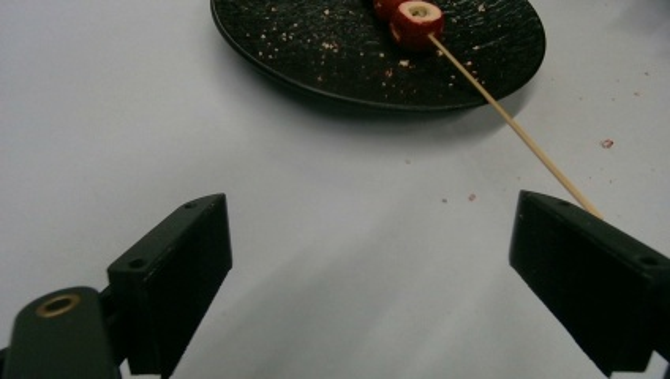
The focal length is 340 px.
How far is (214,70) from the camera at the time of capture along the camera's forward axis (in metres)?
0.199

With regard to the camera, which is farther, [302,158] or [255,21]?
[255,21]

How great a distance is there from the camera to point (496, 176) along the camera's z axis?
0.171 m

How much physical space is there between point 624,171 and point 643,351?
6.22 inches

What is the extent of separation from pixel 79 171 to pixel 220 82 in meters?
0.083

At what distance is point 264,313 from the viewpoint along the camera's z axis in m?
0.124

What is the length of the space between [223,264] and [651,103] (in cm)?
27.5

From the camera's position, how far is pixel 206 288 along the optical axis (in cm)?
8.2

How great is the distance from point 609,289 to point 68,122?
0.216m

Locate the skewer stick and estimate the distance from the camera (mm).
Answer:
(531, 144), 185 mm

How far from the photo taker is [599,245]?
0.221ft

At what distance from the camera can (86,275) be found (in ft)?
0.413

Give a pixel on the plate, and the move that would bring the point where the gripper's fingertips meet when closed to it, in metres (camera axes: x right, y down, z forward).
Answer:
(316, 48), offset (-0.020, -0.089, 0.087)

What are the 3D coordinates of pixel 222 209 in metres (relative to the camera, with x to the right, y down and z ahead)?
(-0.029, 0.005, 0.090)

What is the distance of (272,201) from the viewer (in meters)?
0.151

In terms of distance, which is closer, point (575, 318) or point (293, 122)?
point (575, 318)

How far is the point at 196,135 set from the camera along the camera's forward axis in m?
0.169

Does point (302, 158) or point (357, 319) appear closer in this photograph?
point (357, 319)

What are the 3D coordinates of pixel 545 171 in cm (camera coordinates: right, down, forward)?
(11.0, -0.9, 17.6)
